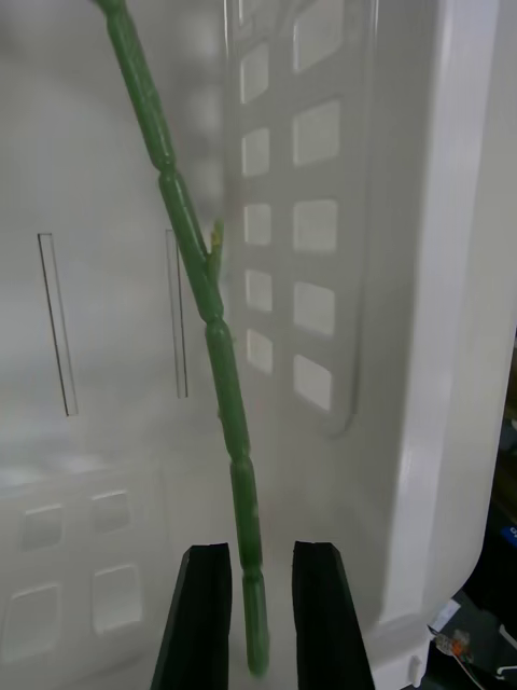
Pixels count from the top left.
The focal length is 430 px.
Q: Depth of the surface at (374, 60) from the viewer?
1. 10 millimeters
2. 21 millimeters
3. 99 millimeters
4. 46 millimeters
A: 3
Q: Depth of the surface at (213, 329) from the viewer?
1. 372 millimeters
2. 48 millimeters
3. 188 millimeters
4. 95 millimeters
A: 3
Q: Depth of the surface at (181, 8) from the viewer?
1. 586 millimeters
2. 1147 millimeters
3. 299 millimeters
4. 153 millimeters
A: 4
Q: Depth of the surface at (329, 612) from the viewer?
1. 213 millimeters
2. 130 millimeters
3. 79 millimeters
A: 3
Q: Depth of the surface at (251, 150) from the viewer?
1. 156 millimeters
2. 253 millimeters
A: 1
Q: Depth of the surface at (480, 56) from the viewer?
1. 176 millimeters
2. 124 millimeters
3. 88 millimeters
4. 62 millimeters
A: 3
